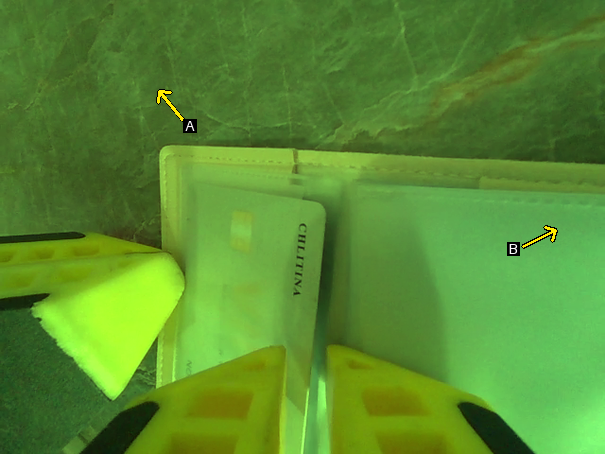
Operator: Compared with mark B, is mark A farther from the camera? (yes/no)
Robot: yes
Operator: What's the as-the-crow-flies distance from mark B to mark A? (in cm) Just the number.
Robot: 12.2
